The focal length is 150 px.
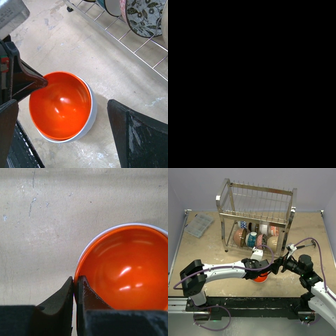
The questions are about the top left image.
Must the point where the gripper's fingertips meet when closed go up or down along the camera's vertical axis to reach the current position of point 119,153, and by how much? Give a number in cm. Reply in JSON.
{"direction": "down", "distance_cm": 3.7}

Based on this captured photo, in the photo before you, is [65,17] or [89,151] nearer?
[89,151]

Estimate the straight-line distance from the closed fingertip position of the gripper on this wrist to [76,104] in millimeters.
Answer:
134

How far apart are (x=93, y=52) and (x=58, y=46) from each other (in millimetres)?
110

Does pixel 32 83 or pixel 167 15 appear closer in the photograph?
pixel 167 15

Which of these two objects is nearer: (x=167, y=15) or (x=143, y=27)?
(x=167, y=15)

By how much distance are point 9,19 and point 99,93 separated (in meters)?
0.215

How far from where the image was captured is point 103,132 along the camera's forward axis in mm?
272

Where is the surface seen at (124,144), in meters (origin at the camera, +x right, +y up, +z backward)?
(0.029, -0.044, -0.114)

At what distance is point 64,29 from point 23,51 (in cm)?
15.7

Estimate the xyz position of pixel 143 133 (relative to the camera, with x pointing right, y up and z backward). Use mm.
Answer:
(32, -27, -87)

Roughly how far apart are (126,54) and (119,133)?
21.3 cm

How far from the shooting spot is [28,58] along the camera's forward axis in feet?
1.452

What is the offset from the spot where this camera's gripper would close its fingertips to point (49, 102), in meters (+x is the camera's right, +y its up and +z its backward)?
(-0.044, -0.018, -0.136)

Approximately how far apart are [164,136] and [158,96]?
0.663 feet

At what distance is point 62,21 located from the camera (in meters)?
0.428

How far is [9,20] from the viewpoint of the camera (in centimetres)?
12.2

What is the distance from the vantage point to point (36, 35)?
18.27 inches

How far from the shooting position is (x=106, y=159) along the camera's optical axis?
253 millimetres

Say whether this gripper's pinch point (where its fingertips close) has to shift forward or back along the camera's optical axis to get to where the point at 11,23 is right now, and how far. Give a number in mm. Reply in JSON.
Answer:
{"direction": "back", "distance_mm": 23}

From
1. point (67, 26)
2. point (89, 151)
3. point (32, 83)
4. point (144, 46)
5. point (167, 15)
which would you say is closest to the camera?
point (167, 15)

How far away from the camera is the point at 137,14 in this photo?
0.255 metres

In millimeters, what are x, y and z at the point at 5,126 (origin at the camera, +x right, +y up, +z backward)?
(-60, -33, -109)

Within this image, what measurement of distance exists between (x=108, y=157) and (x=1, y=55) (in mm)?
222

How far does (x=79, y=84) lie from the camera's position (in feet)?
0.862

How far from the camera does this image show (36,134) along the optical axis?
13.13 inches

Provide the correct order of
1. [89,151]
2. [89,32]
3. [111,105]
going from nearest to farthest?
[111,105] → [89,151] → [89,32]
